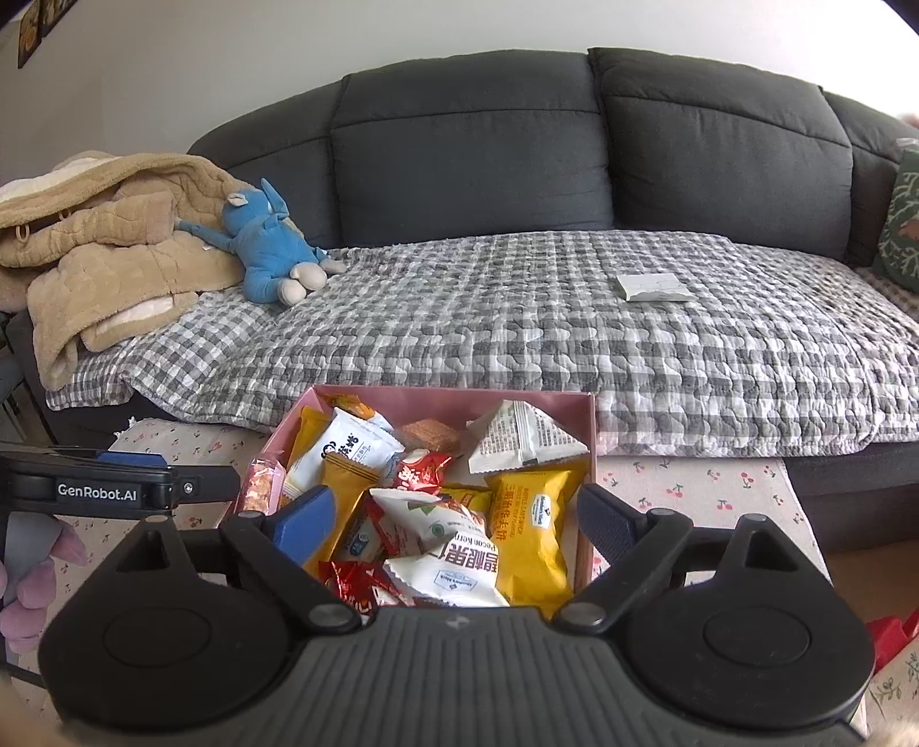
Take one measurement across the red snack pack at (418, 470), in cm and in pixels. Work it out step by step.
Real size ≈ 2.8 cm
Edges: (398, 466), (442, 475)
Size in the image = √((442 - 398)² + (475 - 466)²) = 45 px
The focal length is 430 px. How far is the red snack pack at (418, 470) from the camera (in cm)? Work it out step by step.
Depth = focal length · real size / size in the image = 430 · 2.8 / 45 = 26.8 cm
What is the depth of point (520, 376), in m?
0.37
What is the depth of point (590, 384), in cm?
35.1
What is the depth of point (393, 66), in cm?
78.5
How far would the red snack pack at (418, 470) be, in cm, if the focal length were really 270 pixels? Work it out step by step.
Depth = focal length · real size / size in the image = 270 · 2.8 / 45 = 16.8 cm
